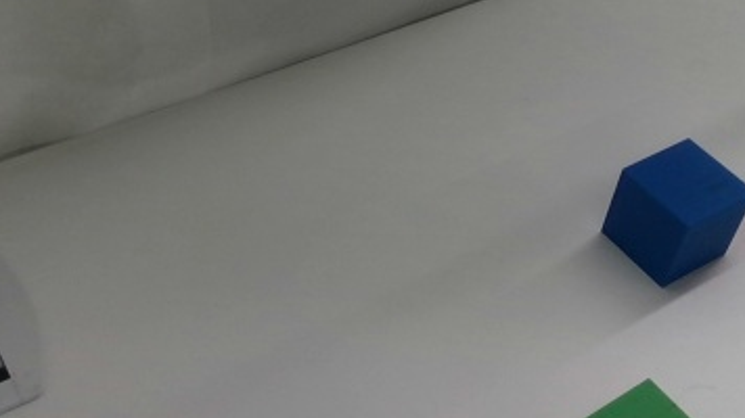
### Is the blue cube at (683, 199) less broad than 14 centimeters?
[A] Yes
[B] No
A

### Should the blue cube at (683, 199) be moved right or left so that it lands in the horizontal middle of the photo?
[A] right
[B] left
B

